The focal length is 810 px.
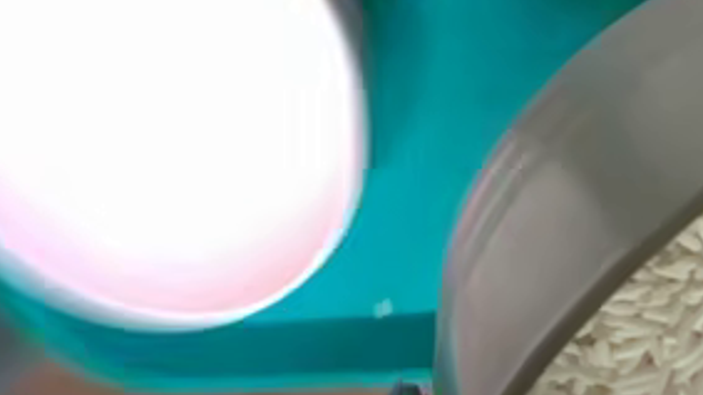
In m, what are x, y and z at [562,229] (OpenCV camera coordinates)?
(0.021, 0.003, 0.078)

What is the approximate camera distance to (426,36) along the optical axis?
208 mm

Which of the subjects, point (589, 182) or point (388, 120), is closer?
point (589, 182)

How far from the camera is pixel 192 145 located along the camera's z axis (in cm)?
20.2

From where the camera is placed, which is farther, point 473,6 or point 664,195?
point 473,6

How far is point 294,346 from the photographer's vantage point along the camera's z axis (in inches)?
10.37

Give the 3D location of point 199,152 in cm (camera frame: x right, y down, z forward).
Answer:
(-3.6, -1.1, 20.2)

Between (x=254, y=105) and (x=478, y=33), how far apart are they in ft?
0.20

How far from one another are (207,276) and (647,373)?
0.414 feet

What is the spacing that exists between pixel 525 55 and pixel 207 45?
0.08 metres

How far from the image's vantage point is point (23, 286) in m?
0.28

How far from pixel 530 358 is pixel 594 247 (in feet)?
0.04

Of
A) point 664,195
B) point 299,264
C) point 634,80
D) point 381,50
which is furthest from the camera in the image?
point 381,50

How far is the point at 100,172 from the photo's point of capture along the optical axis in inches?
8.59

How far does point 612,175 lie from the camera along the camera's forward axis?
0.08 m

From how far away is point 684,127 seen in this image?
0.07 m

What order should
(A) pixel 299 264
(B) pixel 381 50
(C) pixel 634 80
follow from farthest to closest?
1. (B) pixel 381 50
2. (A) pixel 299 264
3. (C) pixel 634 80

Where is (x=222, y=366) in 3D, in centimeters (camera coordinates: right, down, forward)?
(-4.0, 5.4, 27.0)

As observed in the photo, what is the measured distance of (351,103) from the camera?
0.551ft

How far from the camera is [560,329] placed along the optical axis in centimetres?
6.8

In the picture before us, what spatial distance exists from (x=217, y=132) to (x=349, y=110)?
0.04 meters

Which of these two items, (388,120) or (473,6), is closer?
(473,6)

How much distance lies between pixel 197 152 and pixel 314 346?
8.6cm
